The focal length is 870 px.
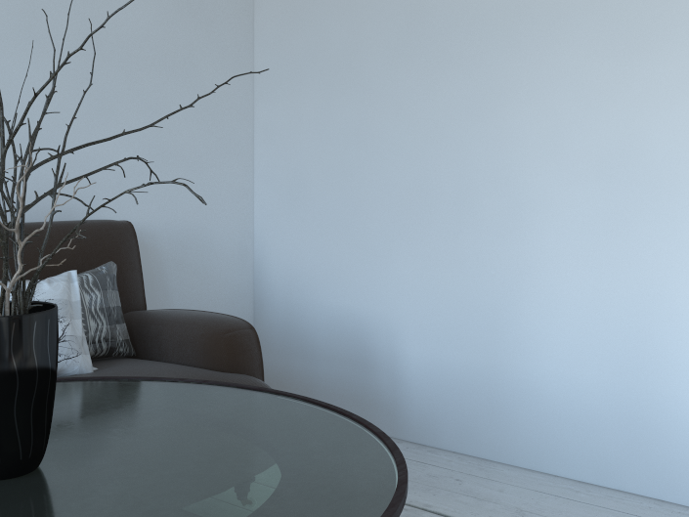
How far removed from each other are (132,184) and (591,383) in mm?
1757

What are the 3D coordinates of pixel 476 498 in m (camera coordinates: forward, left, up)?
(2.67, -0.41, -0.74)

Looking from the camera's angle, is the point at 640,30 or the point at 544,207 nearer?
the point at 640,30

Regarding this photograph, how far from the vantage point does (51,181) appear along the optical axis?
293cm

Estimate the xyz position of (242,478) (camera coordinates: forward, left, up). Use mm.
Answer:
(1426, 164, -356)

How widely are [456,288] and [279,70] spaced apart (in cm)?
119

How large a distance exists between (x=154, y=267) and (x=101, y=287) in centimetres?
69

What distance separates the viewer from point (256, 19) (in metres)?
3.59

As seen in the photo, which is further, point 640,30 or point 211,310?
point 211,310

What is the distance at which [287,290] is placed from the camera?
141 inches

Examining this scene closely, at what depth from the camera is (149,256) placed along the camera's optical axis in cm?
327

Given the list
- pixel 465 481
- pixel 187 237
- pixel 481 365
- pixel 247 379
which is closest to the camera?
pixel 247 379

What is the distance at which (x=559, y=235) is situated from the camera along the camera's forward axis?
281 cm

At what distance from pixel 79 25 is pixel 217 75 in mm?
638

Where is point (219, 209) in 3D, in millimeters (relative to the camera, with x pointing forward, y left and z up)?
(3526, 506, 199)

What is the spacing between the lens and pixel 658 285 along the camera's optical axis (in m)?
2.61

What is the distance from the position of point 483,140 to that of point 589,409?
96 centimetres

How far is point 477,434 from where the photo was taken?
306cm

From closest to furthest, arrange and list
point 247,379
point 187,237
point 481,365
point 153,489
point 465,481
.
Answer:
1. point 153,489
2. point 247,379
3. point 465,481
4. point 481,365
5. point 187,237

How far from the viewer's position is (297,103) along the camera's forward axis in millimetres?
3482

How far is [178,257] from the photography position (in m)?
3.38

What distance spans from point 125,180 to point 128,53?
1.50 feet

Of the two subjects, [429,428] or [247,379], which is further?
[429,428]
